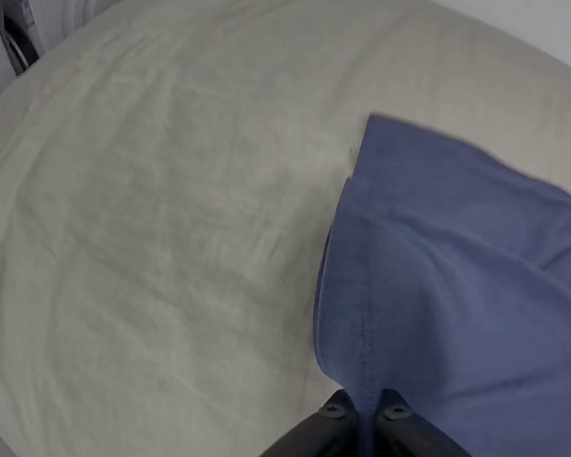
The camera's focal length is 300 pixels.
Report the depth value at the surface at (x=204, y=188).
Answer:
around 251 millimetres
Let me know the depth of the surface at (x=219, y=112).
Answer:
around 299 millimetres
I want to know how far the surface at (x=555, y=216) is from the camera.
Answer:
around 214 millimetres
Answer this for the image: the surface at (x=229, y=157) closer to the camera than the surface at (x=299, y=58)? Answer yes or no.
Answer:
yes
